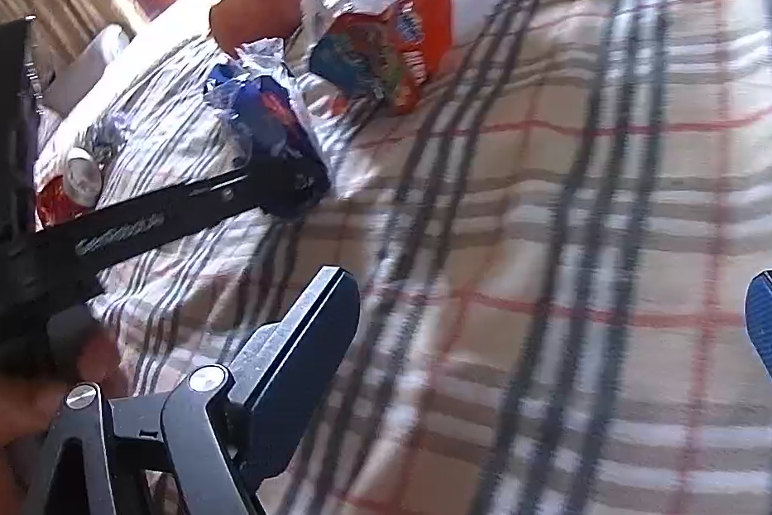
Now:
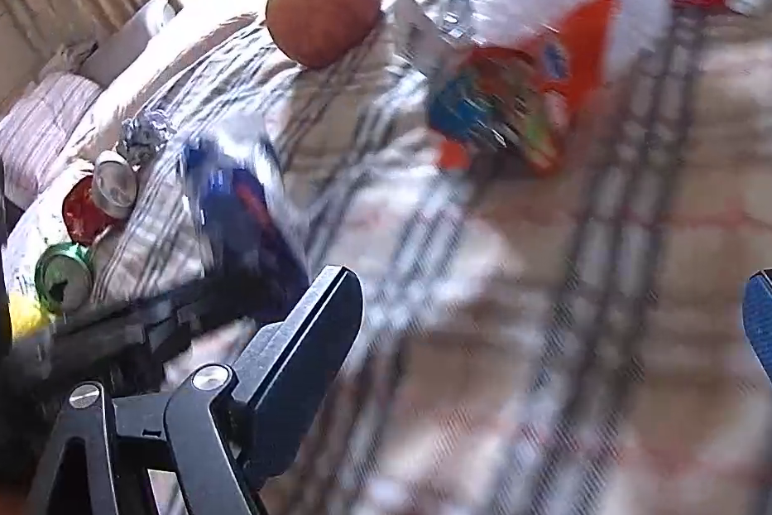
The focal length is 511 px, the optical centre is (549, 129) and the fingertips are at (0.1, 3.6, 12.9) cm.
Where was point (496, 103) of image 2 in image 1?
[367, 60]
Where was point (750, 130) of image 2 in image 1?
[554, 62]
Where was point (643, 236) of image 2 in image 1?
[462, 143]
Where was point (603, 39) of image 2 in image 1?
[451, 9]
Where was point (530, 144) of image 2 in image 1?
[392, 89]
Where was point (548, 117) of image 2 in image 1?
[408, 70]
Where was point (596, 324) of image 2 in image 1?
[424, 208]
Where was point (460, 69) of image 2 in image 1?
[333, 32]
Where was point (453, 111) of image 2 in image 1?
[337, 69]
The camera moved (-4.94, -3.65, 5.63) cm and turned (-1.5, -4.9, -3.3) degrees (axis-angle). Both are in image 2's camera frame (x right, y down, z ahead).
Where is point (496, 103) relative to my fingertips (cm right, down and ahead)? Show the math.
In image 1: (367, 60)
Lens distortion: too large to triangulate
Depth by eye: about 18.4 cm
Right of the camera = (x - centre x) * depth / focal length = (496 - 549) * 18.4 / 511 = -1.9 cm
Down from the camera = (y - centre y) * depth / focal length = (103 - 129) * 18.4 / 511 = -0.9 cm
From the fingertips = (right, down, depth) - fingertips = (-1.9, -0.9, 18.4) - (0.1, 3.6, 12.9) = (-2.0, -4.5, 5.5) cm
Between the fingers? no
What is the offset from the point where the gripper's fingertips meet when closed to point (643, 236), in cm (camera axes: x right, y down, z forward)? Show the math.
In image 1: (462, 143)
Lens distortion: small
With the camera's turn undone = (462, 143) rotated by (1.5, 4.9, 3.3) degrees = (506, 126)
Shift in x = 506 - 643 = -137 px
Pixels from centre = 506 - 549 = -43 px
Depth = (focal length * move right - pixels from centre * move ahead) / shift = (511 * (-4.94) - (-43) * 5.63) / (-137) = (-2524.34 - (-242.09)) / (-137) = -2282.25 / (-137) = 16.7 cm
Right of the camera = (x - centre x) * depth / focal length = (643 - 549) * 16.7 / 511 = 3.1 cm
Down from the camera = (y - centre y) * depth / focal length = (236 - 129) * 16.7 / 511 = 3.5 cm
From the fingertips = (right, down, depth) - fingertips = (3.1, 3.5, 16.7) - (0.1, 3.6, 12.9) = (3.0, -0.1, 3.8) cm
Between the fingers? no
